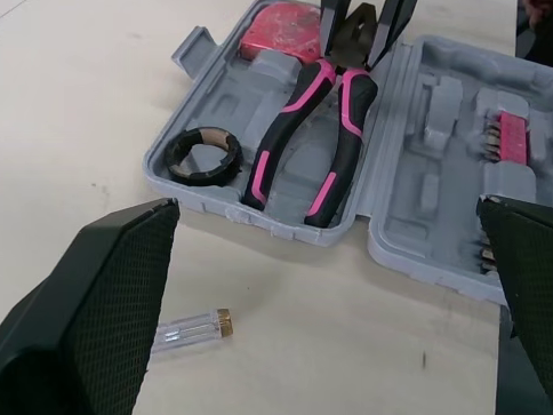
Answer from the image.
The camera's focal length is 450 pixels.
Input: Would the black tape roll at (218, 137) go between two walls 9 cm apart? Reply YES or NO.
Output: YES.
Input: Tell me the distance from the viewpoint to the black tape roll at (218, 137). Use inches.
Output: 10.6
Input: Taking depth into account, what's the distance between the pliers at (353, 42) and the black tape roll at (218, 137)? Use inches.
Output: 4.1
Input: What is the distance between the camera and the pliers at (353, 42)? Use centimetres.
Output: 28.5
